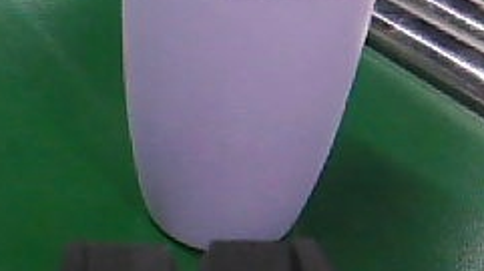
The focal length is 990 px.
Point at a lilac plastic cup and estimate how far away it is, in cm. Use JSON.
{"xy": [207, 11], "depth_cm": 25.8}
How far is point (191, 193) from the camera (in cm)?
30.1
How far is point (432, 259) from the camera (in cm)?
32.1
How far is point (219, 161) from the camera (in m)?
0.288
